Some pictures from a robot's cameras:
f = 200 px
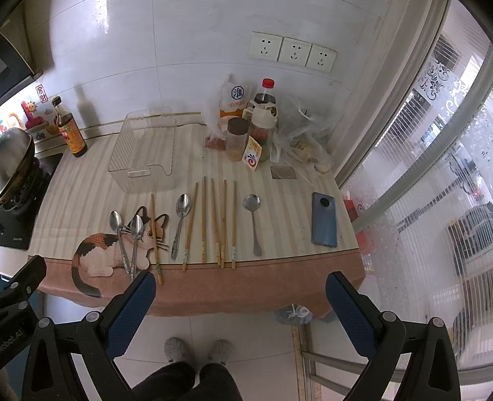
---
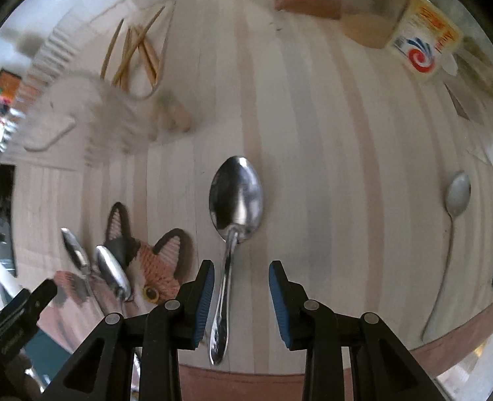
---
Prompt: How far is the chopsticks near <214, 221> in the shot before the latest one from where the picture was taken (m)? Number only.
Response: 0.471

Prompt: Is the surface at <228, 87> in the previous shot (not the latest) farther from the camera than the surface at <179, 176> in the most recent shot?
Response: yes

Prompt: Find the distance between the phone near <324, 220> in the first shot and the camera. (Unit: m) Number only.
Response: 0.511

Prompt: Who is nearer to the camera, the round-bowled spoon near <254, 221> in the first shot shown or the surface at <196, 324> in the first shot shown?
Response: round-bowled spoon near <254, 221> in the first shot shown

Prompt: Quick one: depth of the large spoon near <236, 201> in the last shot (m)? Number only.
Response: 0.124

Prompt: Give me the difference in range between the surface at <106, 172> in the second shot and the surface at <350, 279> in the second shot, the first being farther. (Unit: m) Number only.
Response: 0.041

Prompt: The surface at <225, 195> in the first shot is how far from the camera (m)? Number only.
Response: 0.517

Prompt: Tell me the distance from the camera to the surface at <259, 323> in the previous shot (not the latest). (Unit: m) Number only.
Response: 1.020

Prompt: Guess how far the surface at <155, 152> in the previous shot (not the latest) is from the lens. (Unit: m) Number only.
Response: 0.567

